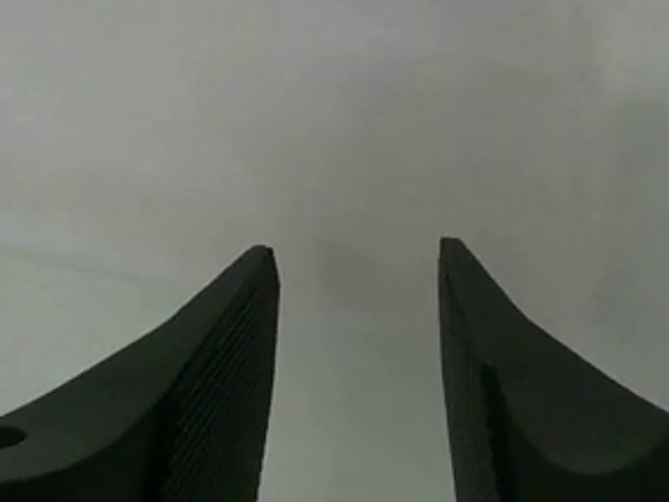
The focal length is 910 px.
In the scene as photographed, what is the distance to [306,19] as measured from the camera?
0.187 metres

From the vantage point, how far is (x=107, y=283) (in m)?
0.224

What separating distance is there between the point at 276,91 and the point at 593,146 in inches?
2.66

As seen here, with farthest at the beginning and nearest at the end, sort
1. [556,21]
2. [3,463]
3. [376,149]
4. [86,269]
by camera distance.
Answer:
[86,269] > [376,149] > [556,21] > [3,463]

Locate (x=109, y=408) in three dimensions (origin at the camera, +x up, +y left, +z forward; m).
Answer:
(-0.014, 0.021, 0.087)

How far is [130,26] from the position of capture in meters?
0.203

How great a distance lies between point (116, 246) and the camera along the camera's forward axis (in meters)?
0.220

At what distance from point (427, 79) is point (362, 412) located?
0.248ft

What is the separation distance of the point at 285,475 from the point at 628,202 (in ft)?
0.335

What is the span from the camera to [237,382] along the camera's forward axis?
0.130m

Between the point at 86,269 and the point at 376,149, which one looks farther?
the point at 86,269

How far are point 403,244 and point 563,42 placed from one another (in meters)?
0.053

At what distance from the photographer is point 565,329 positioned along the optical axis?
183 mm

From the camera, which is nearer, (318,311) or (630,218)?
(630,218)

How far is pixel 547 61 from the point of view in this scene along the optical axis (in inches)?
6.71

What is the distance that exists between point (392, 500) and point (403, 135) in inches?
3.25

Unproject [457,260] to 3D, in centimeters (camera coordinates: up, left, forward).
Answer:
(-0.1, -2.2, 16.6)

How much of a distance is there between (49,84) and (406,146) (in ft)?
0.292

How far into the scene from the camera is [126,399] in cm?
9.0

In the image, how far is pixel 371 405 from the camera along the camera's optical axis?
0.673ft

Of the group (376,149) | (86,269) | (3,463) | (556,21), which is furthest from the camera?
(86,269)

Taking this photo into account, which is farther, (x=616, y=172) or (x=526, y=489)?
(x=616, y=172)

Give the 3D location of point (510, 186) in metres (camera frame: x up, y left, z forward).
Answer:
(0.013, -0.035, 0.180)
